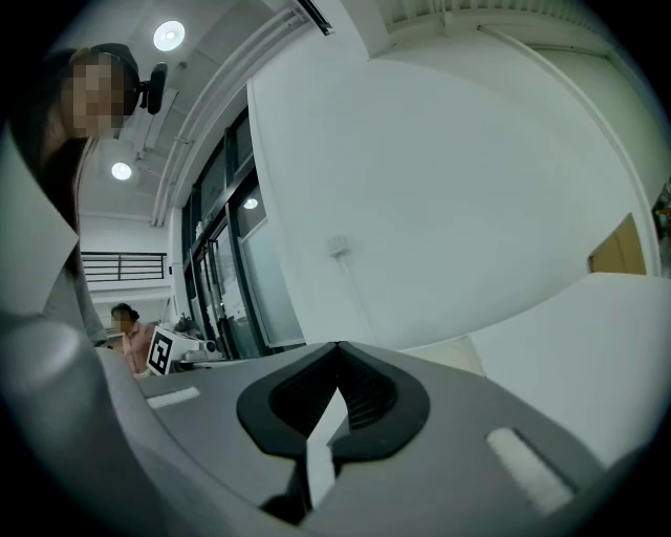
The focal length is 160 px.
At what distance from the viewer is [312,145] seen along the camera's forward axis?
83.9 centimetres

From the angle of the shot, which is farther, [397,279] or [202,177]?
[202,177]

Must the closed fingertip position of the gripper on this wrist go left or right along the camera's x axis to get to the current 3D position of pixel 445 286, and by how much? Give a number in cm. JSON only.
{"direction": "right", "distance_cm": 43.2}

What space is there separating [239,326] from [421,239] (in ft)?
6.70

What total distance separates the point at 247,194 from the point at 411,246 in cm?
197.2

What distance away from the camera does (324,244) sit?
2.588 feet

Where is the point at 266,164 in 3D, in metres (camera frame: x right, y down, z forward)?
(-0.526, -0.766, 1.026)

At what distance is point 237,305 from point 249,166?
165.6 centimetres

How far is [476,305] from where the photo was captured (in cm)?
48.9

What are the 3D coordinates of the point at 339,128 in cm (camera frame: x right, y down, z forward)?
(1.6, -80.2, 76.0)

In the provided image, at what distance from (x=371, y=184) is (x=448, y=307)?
628mm

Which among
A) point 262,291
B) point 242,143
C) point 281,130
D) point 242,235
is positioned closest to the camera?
point 281,130

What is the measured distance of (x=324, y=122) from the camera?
2.647 ft

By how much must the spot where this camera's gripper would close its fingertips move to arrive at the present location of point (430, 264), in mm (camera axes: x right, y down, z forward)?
(380, -55, 470)

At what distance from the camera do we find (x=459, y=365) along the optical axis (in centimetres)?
21.2

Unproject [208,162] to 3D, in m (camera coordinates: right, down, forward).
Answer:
(-2.928, -2.361, 2.647)

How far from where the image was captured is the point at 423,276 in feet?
1.93

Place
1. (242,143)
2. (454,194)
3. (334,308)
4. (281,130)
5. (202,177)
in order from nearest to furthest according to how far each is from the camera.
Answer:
(454,194) < (334,308) < (281,130) < (242,143) < (202,177)

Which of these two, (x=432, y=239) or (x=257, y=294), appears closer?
(x=432, y=239)

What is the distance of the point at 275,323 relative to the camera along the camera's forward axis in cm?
144.2

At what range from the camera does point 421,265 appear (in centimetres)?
59.1

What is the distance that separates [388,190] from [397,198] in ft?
0.20

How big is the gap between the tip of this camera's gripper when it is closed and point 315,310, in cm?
72.6

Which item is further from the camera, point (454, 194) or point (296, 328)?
point (296, 328)

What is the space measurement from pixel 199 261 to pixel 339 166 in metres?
3.00

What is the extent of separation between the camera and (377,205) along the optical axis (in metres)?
0.67

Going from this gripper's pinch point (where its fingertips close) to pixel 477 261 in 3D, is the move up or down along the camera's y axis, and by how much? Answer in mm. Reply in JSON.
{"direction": "up", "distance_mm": 67}
